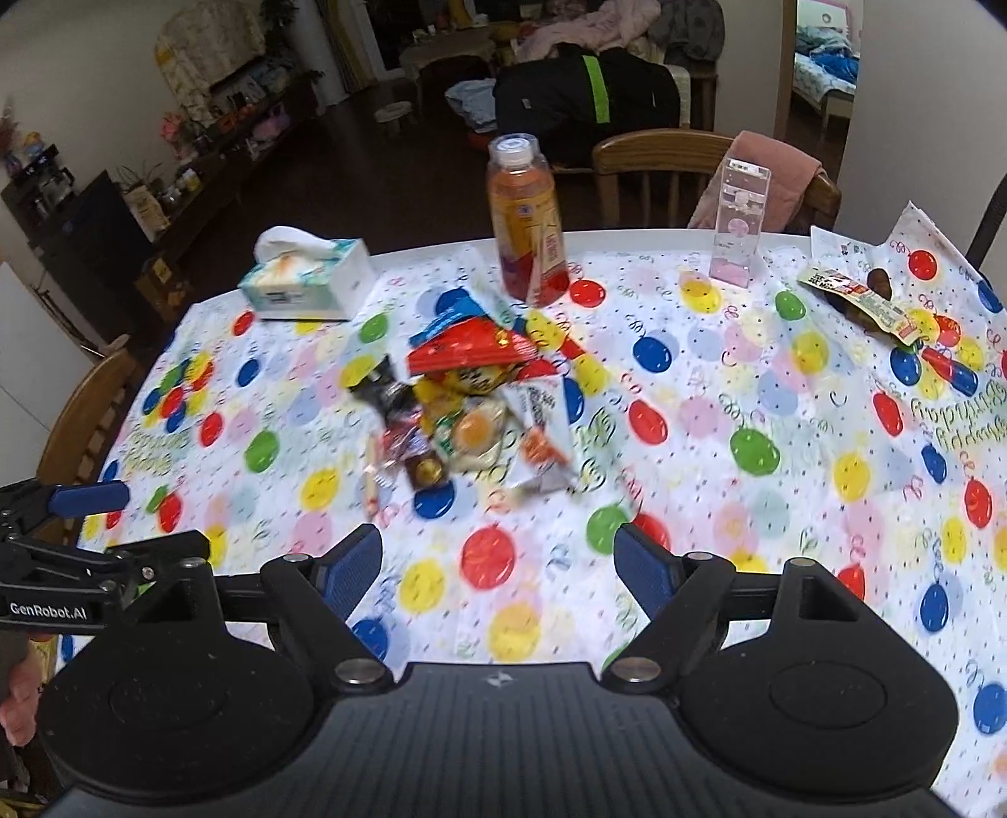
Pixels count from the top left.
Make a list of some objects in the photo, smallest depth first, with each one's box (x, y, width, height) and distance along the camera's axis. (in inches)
- white snack packet: [497, 375, 83, 117], 13.8 in
- clear plastic bottle: [709, 159, 63, 129], 14.9 in
- red snack packet: [407, 317, 131, 58], 15.2 in
- clear plastic bottle: [487, 134, 82, 172], 15.8 in
- red snack packet: [514, 358, 45, 23], 17.9 in
- blue snack packet: [409, 294, 77, 54], 18.9 in
- tissue box: [239, 239, 139, 81], 19.7 in
- pink cloth: [689, 131, 133, 101], 22.6 in
- wooden chair: [593, 129, 248, 103], 26.3 in

